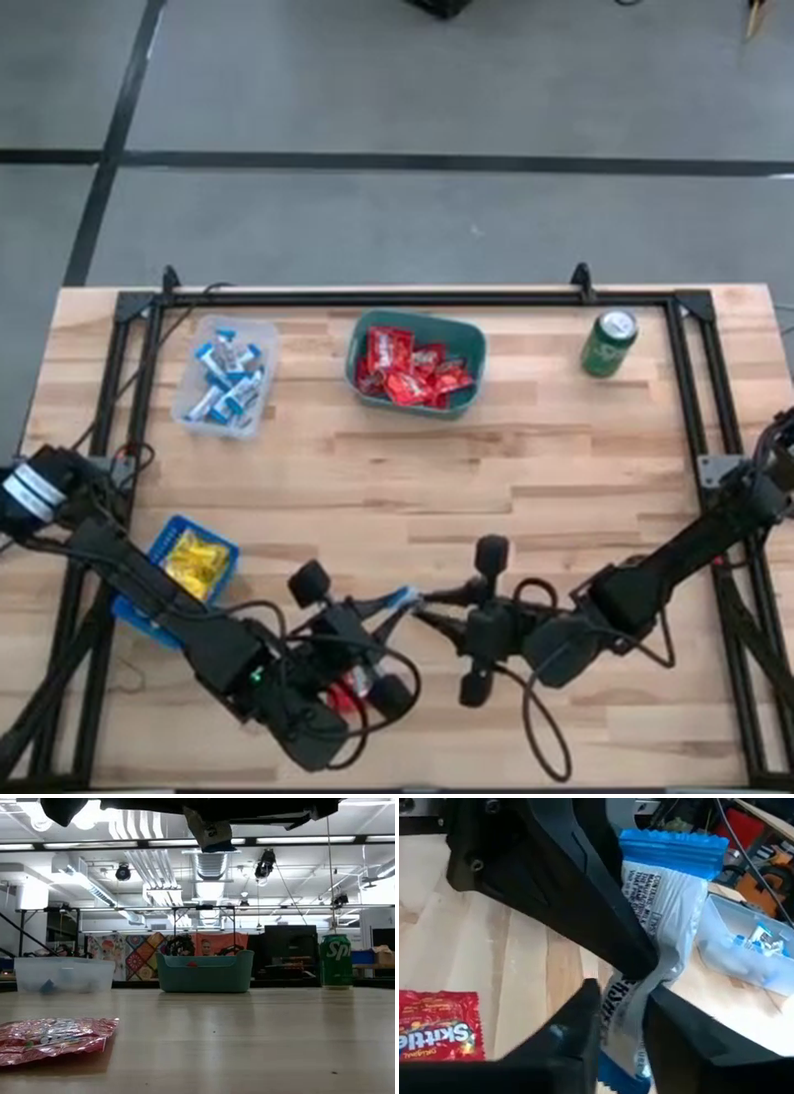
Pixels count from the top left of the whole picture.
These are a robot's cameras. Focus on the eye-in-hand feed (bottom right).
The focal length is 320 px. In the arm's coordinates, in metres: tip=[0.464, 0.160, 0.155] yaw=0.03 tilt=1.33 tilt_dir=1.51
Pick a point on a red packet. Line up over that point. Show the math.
Red packet: at (421, 1026)
Where the gripper would land: (627, 996)
Error right in the image ~ -0.092 m
Error up in the image ~ 0.076 m (measured in the arm's xy plane; from this camera angle, the point appears below the landing spot)
Image right, in the arm's axes = (cos(yaw), sin(yaw)) = (cos(0.03), sin(0.03)) = (1.000, 0.030)
Image up, in the arm's axes = (-sin(yaw), cos(yaw)) = (-0.030, 1.000)
Move = error right * image right + error up * image up = -0.092 * (1.000, 0.030) + 0.076 * (-0.030, 1.000) = (-0.094, 0.073) m
Goal = tip + move = (0.464, 0.160) + (-0.094, 0.073) = (0.370, 0.233) m
Length of the move = sqrt((-0.094)**2 + 0.073**2) = 0.119 m
Lined up before moving (within 0.02 m)? 0.119 >= 0.02, so no
